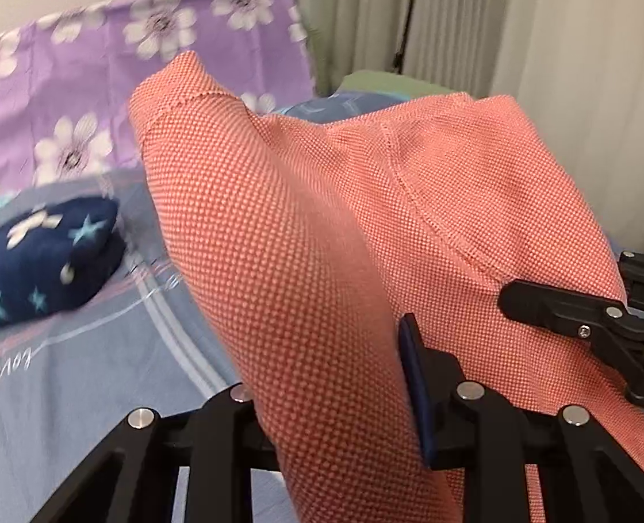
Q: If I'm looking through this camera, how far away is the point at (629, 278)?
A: 9.5 cm
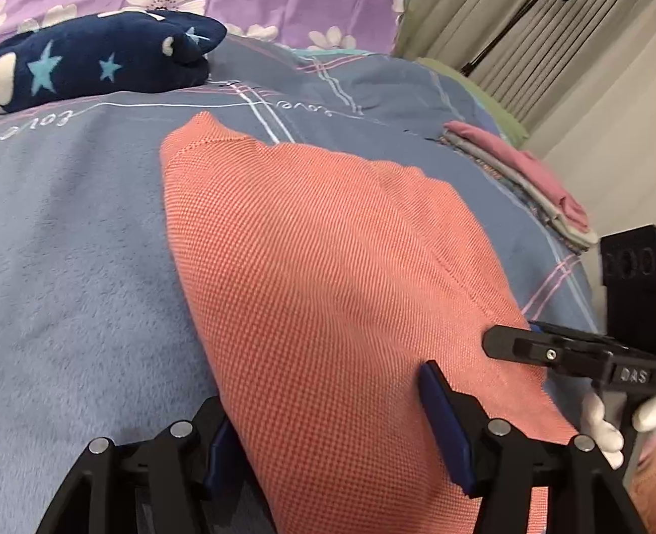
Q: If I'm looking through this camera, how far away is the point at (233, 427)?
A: 7.8 cm
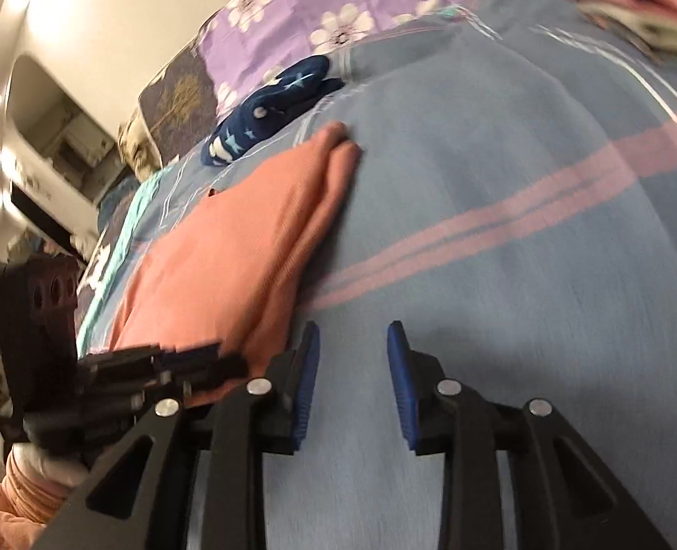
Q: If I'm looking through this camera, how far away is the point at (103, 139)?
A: 243.6 cm
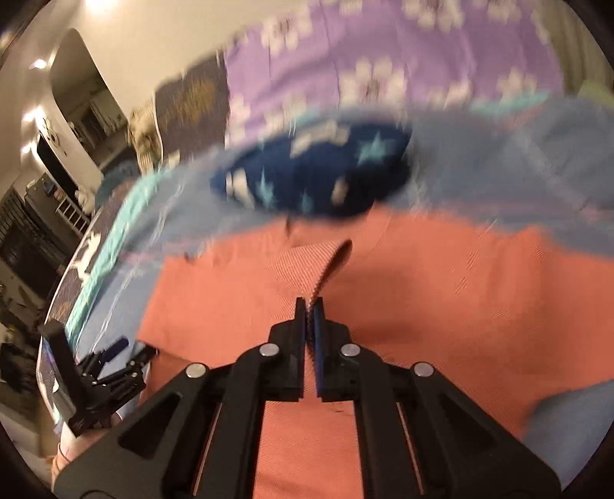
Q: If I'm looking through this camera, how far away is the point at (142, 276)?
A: 41.5 cm
